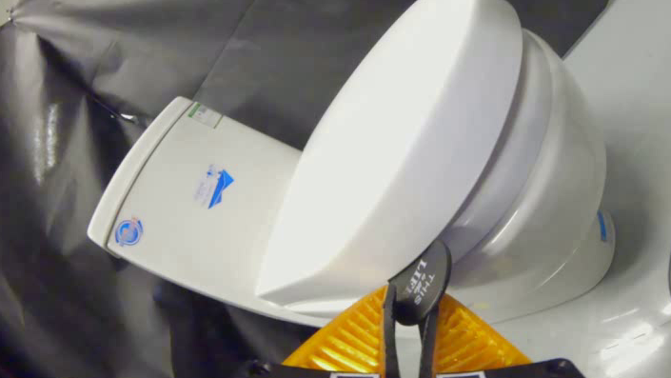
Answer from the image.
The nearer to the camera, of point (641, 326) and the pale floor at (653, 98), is point (641, 326).
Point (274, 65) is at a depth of 65.0 cm.
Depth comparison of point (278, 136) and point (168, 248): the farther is point (278, 136).
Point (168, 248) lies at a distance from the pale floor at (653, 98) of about 86.6 cm.
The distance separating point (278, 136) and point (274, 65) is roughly 21.5 cm.
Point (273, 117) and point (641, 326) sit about 88.2 cm from each other.
